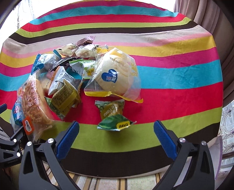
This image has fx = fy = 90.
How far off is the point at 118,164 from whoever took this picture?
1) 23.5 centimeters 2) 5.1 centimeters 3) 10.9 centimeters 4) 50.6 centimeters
3
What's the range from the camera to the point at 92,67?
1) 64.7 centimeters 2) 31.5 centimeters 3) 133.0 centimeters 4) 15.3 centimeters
4
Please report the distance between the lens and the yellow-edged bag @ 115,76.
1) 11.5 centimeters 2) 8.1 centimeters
1
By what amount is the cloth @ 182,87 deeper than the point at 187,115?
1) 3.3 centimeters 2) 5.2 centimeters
1
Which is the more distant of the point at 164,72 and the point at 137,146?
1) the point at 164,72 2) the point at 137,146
1
